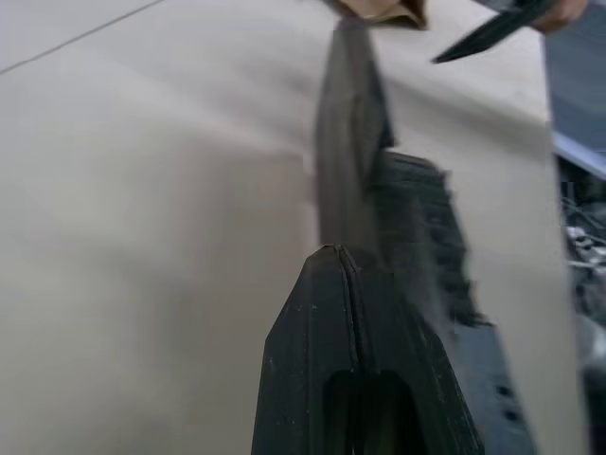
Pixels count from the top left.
From the viewpoint of this photo, the point at column 548, row 195 is 30.7cm away.
Comparing how far the point at column 447, row 93 and the point at column 243, row 136 are from the camera, the nearer is the point at column 243, row 136.
From where the picture was taken, the point at column 467, row 306 is about 12.1cm away.
